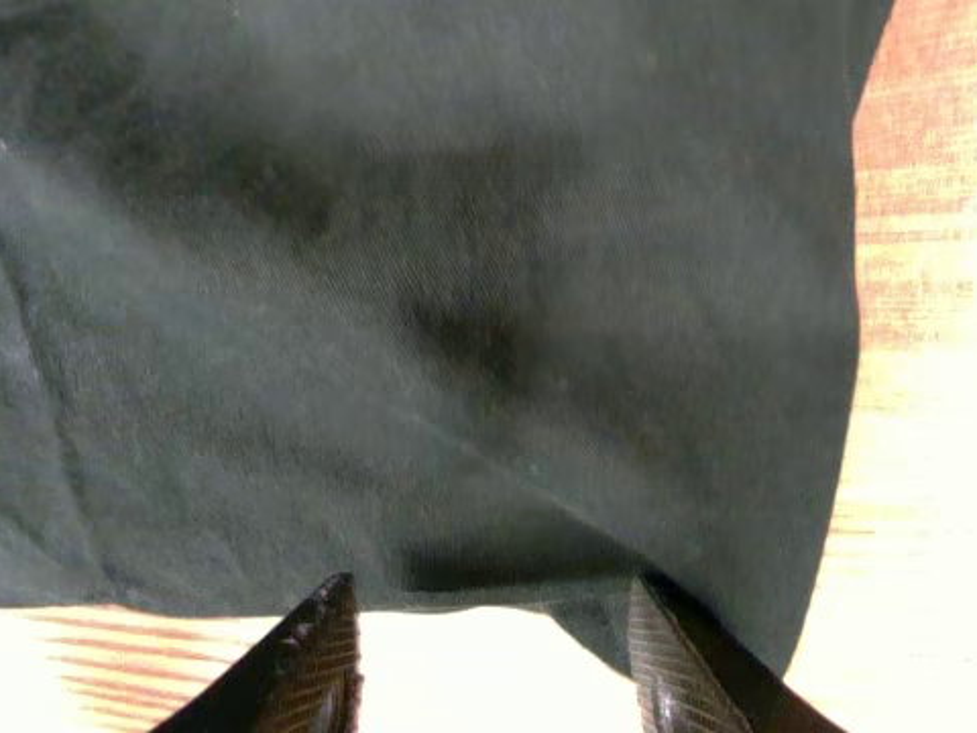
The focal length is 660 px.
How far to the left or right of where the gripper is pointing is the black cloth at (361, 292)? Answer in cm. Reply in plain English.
With respect to the gripper tips, the lateral displacement of the black cloth at (361, 292) is 3.3cm to the left.
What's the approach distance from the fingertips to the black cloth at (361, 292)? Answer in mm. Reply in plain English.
The black cloth at (361, 292) lies ahead of the gripper tips, along the gripper axis, by 68mm.
